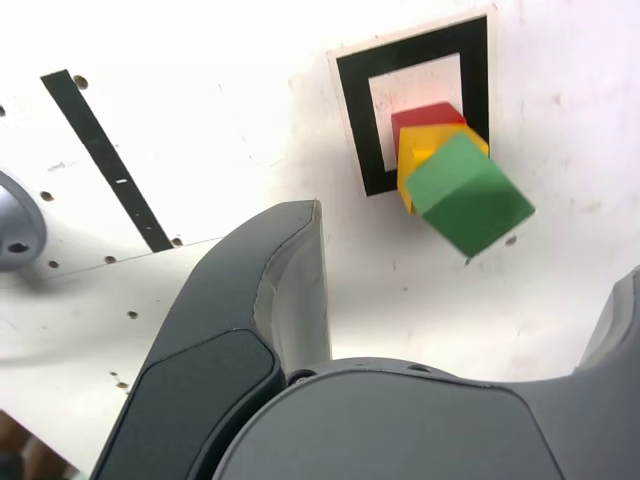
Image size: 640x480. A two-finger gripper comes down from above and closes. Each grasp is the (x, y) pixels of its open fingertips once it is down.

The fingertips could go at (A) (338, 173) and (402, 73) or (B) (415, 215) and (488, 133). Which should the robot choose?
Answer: B

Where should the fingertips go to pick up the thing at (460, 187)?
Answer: [[441, 247], [482, 111]]

